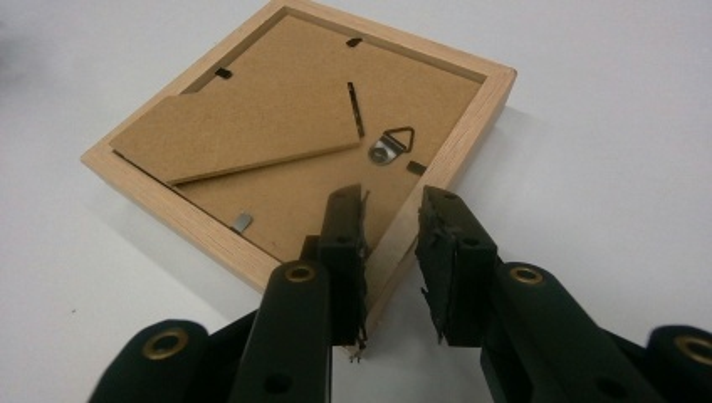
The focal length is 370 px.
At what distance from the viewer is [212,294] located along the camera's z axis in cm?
13.6

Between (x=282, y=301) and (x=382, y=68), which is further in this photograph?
(x=382, y=68)

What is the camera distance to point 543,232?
140mm

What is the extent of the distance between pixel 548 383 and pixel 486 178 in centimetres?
11.5

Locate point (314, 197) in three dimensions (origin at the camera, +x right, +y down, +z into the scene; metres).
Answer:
(-0.013, -0.001, 0.120)

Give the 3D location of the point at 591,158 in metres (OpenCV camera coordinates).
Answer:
(0.101, -0.018, 0.155)

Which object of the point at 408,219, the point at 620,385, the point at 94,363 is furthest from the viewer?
the point at 94,363

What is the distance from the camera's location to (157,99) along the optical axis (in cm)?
15.3

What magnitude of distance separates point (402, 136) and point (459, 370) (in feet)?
0.273

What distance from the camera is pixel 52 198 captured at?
0.163 m

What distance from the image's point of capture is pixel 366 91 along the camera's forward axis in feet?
0.520

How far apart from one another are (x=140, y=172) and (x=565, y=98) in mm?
186

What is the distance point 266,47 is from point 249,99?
0.042 meters

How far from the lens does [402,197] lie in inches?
4.60

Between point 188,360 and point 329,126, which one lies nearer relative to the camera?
point 188,360

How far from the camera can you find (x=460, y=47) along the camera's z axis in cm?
19.7

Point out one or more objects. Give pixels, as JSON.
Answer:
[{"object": "metal hanger ring", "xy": [390, 146]}]

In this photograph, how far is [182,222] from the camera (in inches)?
4.36
